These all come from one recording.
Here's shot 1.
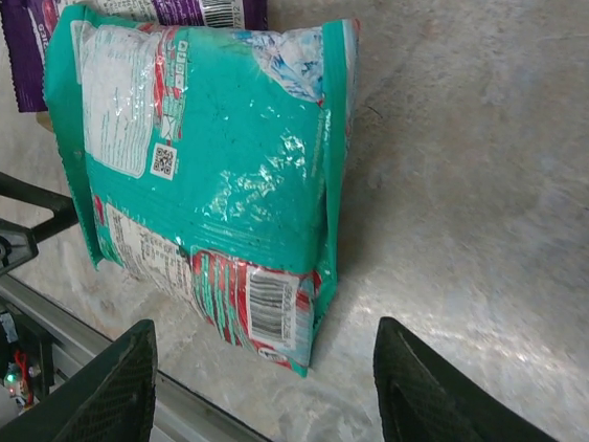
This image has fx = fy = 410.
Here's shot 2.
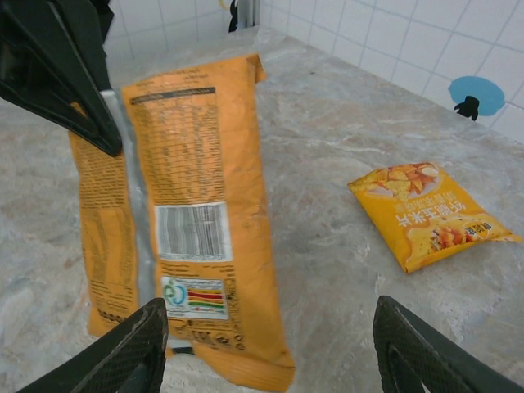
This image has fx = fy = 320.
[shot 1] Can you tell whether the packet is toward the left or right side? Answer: left
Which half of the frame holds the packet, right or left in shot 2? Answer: right
